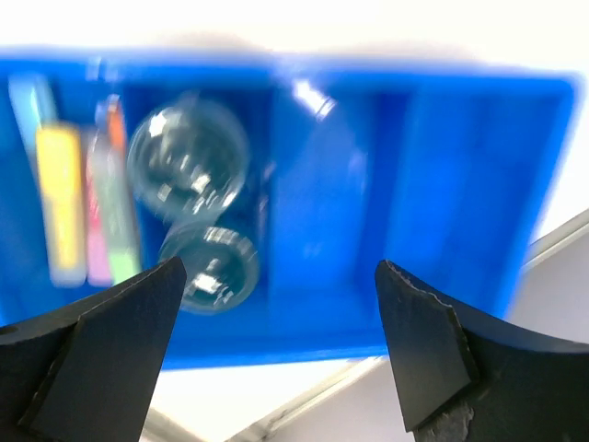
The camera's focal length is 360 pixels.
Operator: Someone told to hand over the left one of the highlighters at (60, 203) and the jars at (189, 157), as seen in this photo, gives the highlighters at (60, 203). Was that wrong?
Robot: No.
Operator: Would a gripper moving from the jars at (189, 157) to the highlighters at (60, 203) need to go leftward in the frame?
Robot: Yes.
